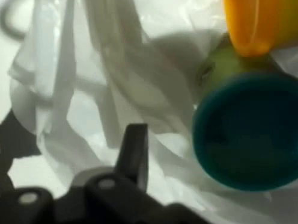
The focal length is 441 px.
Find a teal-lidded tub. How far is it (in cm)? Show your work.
Location: (259, 133)
Opposite edges: (234, 188), (278, 66)
Apparent span = sqrt((278 - 234)**2 + (188 - 66)**2) = 130 px
Actual span ~ 4.9 cm
Distance from the camera = focal length * actual span / apparent span = 441 * 4.9 / 130 = 16.6 cm
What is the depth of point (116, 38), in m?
0.176
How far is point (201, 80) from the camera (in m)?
0.193
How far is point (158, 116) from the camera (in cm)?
19.6
